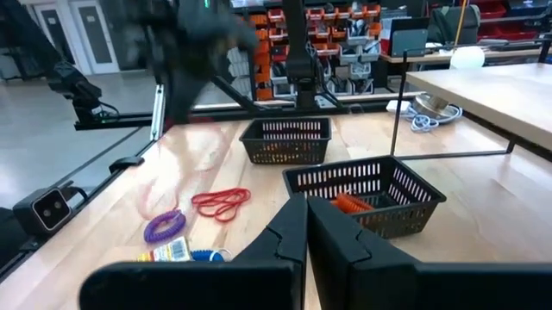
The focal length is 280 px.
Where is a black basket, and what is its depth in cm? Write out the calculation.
Location: (288, 141)
Opposite edges: (241, 141), (328, 141)
Span in the image = 328 - 241 = 87 px
Actual span ≈ 14.6 cm
Depth = focal length * actual span / span in the image = 280 * 14.6 / 87 = 47.0 cm
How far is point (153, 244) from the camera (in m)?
0.334
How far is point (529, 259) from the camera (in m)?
0.276
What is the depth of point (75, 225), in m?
0.375
